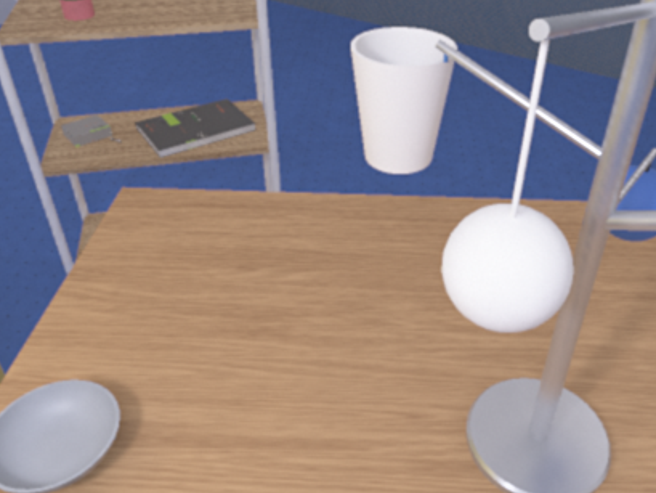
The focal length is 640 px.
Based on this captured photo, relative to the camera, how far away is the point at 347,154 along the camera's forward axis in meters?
2.623

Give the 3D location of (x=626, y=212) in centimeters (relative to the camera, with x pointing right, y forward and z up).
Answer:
(20.8, 43.0, 2.3)

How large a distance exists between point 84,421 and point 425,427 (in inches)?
13.17

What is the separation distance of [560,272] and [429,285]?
0.496 m

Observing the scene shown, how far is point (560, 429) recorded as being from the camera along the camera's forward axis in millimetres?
611

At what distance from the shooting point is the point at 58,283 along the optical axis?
2.050 m

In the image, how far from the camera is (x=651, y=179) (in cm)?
51.2

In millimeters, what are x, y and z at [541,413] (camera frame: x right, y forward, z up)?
(195, 579, -152)

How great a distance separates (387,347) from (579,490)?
24.3cm

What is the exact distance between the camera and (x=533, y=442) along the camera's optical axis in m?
0.602

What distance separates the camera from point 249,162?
101.84 inches

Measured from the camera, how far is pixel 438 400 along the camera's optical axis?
66.0 cm

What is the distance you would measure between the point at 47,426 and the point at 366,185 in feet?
6.191

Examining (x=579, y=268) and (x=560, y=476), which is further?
(x=560, y=476)

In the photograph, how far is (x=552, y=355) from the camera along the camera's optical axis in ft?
1.753

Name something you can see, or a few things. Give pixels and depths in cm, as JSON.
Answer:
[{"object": "ball", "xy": [507, 268], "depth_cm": 29.6}, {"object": "bowl", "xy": [50, 437], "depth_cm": 63.9}, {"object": "cup", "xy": [400, 95], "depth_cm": 48.2}]

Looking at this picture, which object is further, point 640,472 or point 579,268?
point 640,472
